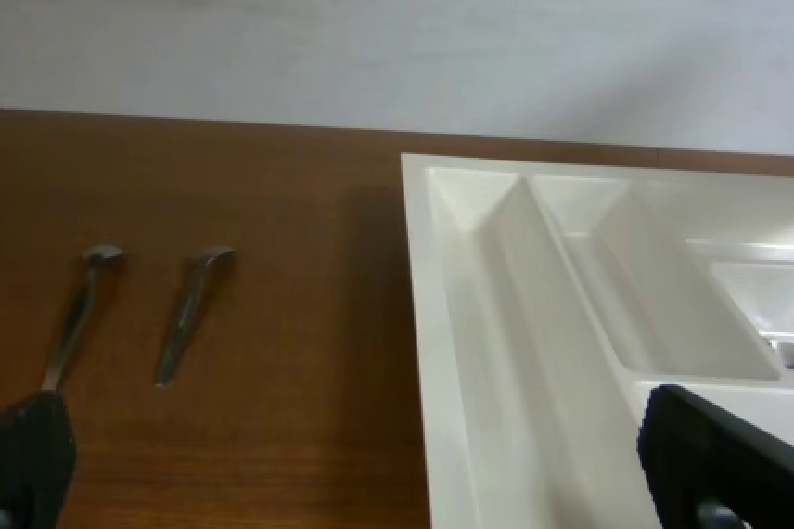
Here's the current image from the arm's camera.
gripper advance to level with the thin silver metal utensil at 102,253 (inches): 11.1
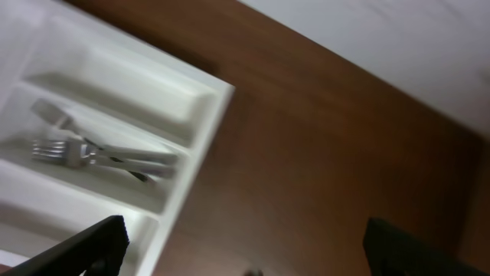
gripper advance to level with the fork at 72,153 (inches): 9.9
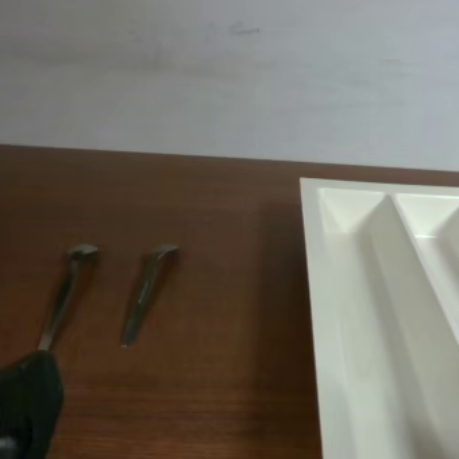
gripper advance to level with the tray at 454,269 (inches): 11.5
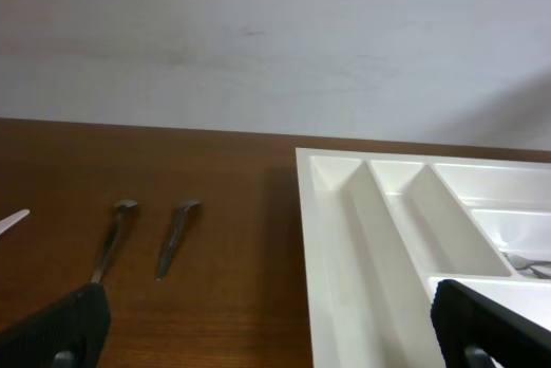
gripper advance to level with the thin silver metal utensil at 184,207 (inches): 11.3
